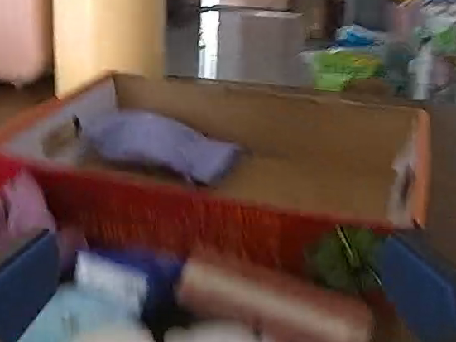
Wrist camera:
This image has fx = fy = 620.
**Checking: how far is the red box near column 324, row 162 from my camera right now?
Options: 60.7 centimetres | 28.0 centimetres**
60.7 centimetres

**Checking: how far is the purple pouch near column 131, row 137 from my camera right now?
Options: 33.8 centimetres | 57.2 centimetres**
57.2 centimetres

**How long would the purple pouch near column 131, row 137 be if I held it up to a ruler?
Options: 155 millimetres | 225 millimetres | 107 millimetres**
155 millimetres

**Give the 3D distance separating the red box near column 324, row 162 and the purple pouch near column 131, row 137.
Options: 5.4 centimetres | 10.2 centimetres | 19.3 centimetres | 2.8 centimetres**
19.3 centimetres

